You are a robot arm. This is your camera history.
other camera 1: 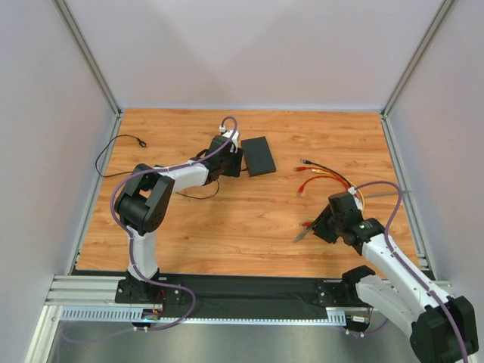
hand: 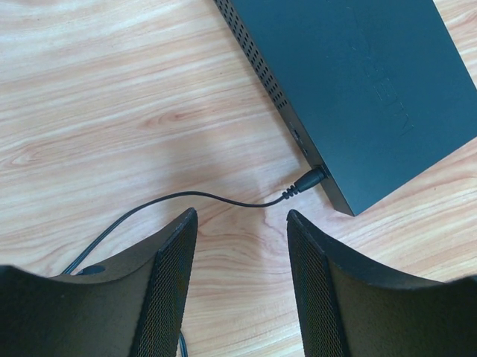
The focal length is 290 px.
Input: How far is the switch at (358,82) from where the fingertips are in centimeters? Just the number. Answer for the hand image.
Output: 9.6
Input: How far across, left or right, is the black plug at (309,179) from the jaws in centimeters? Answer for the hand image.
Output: right 3.8
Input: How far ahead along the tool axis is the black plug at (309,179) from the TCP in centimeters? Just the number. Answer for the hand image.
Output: 2.5
